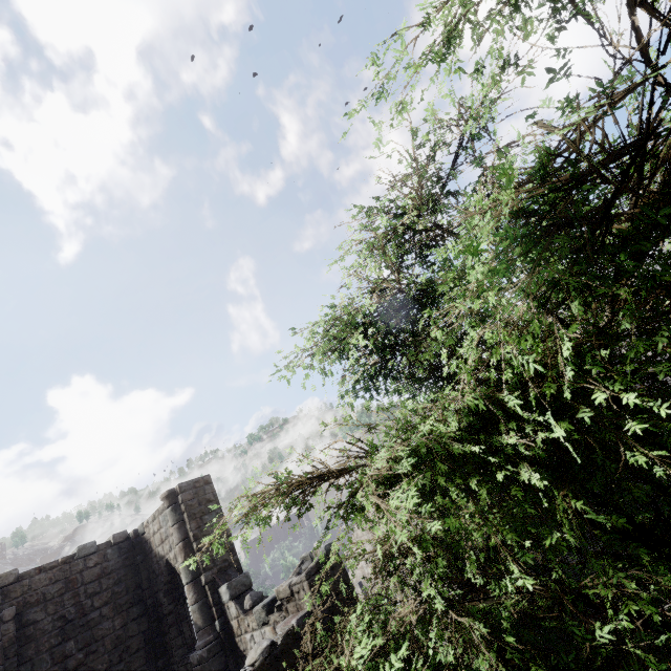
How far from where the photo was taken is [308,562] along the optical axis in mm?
9211

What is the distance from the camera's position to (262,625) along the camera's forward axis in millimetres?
9406

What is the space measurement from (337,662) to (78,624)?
1350 centimetres

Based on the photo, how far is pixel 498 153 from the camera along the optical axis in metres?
1.78

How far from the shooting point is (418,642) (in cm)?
427

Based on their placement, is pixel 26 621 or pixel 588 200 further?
pixel 26 621

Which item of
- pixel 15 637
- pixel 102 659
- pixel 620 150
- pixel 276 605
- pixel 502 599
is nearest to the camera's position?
pixel 620 150

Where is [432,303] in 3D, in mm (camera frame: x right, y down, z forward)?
(1232, -406, 4262)

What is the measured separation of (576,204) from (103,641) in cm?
1826

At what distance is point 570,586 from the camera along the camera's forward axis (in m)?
3.94

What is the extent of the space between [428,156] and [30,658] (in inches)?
707

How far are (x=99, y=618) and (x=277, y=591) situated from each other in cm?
893

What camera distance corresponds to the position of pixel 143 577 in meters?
13.6

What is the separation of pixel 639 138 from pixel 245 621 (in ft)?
43.2

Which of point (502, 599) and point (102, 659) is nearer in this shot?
point (502, 599)

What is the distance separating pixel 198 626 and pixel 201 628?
13 centimetres

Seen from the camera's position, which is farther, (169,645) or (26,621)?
(169,645)

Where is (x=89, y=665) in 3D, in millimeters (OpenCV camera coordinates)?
(-8427, 11302, 11500)

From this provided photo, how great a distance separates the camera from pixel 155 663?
1252cm

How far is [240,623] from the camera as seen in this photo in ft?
33.0

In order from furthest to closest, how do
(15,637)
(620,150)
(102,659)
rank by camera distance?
(102,659) → (15,637) → (620,150)

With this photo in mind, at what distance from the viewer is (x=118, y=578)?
13.3 m

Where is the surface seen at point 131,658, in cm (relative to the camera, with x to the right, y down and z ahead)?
(-742, 1176, 1220)
